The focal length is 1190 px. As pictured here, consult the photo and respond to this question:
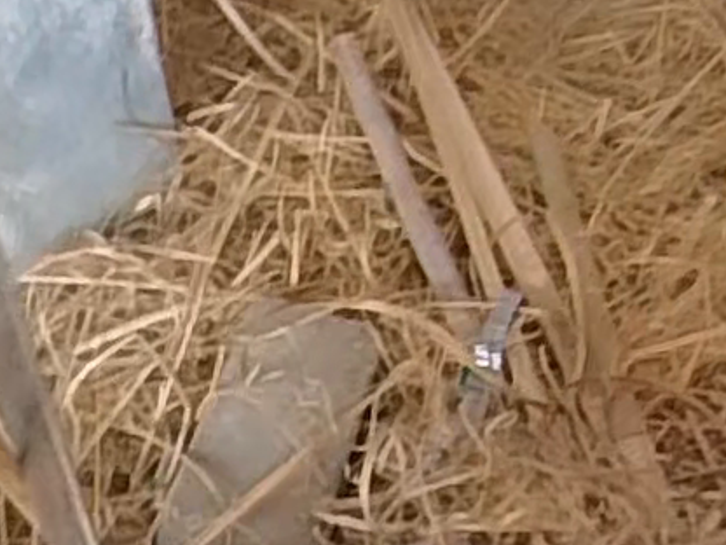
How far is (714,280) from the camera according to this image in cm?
82.2

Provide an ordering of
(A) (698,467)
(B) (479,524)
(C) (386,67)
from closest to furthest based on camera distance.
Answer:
1. (B) (479,524)
2. (A) (698,467)
3. (C) (386,67)

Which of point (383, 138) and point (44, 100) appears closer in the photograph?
point (44, 100)

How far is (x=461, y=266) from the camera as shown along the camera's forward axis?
895mm

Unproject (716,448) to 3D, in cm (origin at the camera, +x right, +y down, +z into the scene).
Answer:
(22.9, 11.4, 77.8)

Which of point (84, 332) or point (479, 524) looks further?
point (84, 332)

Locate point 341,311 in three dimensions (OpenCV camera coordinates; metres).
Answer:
(-0.015, 0.028, 0.841)

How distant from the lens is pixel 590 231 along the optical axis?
2.955 feet

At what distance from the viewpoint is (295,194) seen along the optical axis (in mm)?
930

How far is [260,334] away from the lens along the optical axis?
84.0 centimetres

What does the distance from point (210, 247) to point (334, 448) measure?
196 millimetres

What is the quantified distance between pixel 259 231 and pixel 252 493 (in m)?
0.233

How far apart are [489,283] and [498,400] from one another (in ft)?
0.332

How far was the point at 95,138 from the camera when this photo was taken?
891mm

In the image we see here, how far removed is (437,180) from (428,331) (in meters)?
0.141

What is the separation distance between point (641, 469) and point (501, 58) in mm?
436

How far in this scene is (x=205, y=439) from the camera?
810 mm

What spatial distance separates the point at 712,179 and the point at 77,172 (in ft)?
1.542

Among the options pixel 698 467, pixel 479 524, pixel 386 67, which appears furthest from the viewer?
pixel 386 67

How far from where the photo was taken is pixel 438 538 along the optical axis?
0.695 meters

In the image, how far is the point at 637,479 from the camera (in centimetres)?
74.7

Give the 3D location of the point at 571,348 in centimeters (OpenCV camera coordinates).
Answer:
(14.4, 5.3, 82.9)

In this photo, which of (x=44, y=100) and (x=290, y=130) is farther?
(x=290, y=130)
